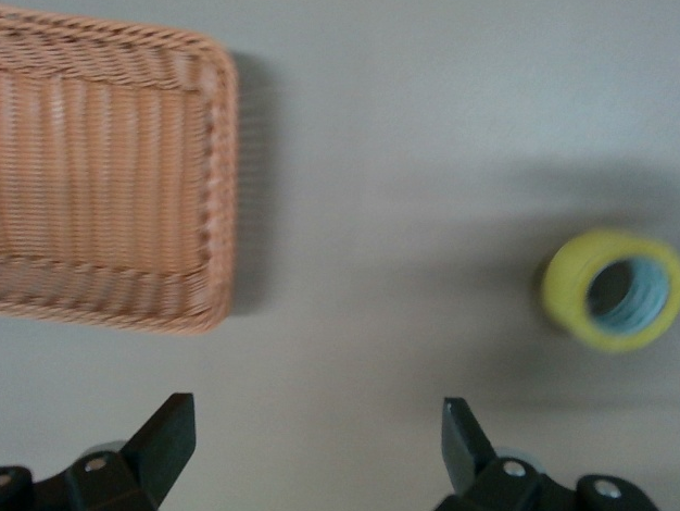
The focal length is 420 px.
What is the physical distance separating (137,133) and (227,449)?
0.347 m

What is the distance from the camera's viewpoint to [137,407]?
459mm

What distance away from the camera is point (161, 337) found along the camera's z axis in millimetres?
440

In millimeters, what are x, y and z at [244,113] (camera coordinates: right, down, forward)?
(-87, -130, 388)

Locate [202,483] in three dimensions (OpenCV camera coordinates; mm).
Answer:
(-159, 263, 483)

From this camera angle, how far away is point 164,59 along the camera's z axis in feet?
1.101

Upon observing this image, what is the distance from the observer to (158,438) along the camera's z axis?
12.2 cm

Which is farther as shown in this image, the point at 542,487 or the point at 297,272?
the point at 297,272

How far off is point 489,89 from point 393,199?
0.133 metres

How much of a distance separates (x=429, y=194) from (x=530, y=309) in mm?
165

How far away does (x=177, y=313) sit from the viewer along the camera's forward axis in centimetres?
38.1

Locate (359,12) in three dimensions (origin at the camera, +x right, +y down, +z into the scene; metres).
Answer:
(0.017, -0.214, 0.371)

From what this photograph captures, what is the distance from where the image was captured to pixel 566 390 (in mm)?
461

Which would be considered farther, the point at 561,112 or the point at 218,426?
the point at 218,426

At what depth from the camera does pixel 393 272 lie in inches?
16.79

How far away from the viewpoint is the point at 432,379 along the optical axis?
45.5 centimetres

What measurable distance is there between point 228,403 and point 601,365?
0.412 metres

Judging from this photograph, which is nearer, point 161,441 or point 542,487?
point 542,487

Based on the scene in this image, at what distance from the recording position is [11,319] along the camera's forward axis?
0.434 m

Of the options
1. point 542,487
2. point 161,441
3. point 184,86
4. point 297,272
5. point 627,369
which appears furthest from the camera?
point 627,369

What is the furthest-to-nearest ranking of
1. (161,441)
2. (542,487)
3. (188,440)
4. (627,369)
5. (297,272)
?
(627,369)
(297,272)
(188,440)
(161,441)
(542,487)

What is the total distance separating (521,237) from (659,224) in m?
0.142

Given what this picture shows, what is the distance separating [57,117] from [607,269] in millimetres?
553
